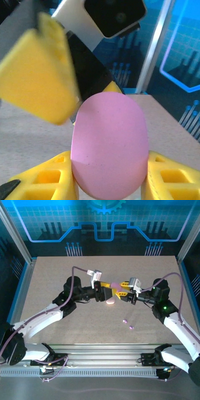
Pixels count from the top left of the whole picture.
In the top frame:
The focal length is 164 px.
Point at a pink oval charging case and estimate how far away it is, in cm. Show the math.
Pixel: (109, 133)
Edges: (71, 145), (148, 145)
Apparent span = 148 − 71 = 77 px
Physical span ≈ 3.9 cm
Depth = focal length × physical span / apparent span = 164 × 3.9 / 77 = 8.3 cm
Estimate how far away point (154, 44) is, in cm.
83.1
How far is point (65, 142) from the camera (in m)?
0.501
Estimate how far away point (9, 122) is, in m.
0.526
